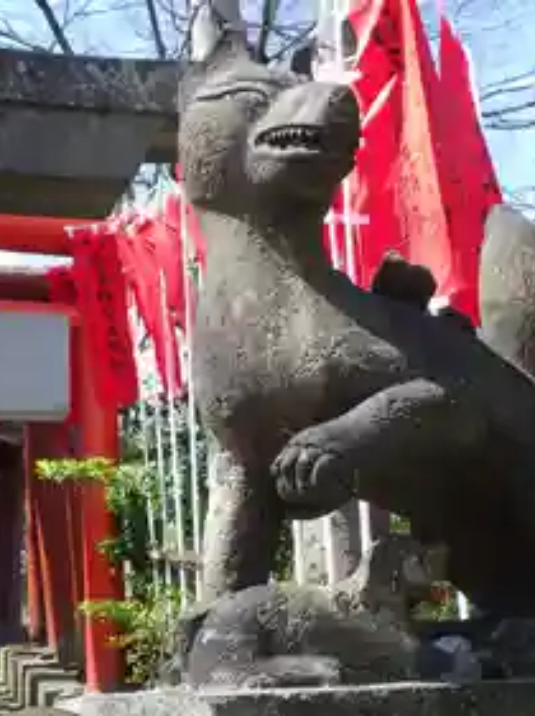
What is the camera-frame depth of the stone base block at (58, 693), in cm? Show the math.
Edge pixels: (36, 693), (82, 689)
Actual size parallel to the image plane ≈ 33.0 cm
Size in pixels = √((82 − 36)² + (693 − 689)²) = 46 px
Focal length ≈ 1110 px
Depth = focal length × actual size / size in pixels = 1110 × 33.0 / 46 = 796.3 cm
